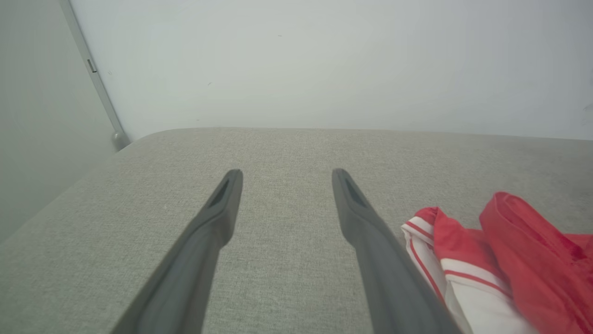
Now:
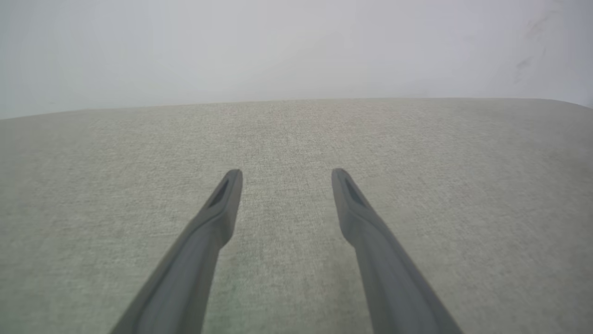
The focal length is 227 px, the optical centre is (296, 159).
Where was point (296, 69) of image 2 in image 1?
[368, 105]
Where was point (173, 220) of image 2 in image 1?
[308, 184]
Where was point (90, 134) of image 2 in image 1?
[250, 141]
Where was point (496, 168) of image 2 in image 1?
[506, 183]
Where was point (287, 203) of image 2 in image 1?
[363, 184]
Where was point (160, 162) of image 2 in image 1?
[294, 158]
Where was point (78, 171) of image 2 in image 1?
[254, 159]
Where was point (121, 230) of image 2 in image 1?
[285, 185]
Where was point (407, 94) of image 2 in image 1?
[465, 129]
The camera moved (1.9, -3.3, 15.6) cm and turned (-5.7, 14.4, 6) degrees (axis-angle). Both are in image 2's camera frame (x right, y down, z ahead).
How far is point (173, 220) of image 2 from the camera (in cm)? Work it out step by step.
Match in image 1: (308, 184)
Lens distortion: small
With the camera's turn undone = (308, 184) rotated by (5.7, -14.4, -6) degrees = (252, 163)
Shift in x = 252 - 173 = 79 px
Pixels from centre = 252 - 296 = -44 px
Depth = (focal length * move right - pixels from centre * move ahead) / shift = (227 * 1.9 - (-44) * 15.6) / 79 = (431.3 - (-686.4)) / 79 = 1117.7 / 79 = 14.1 cm
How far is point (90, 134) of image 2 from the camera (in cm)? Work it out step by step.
Match in image 1: (250, 141)
Lens distortion: too large to triangulate
Estimated depth: about 22.3 cm
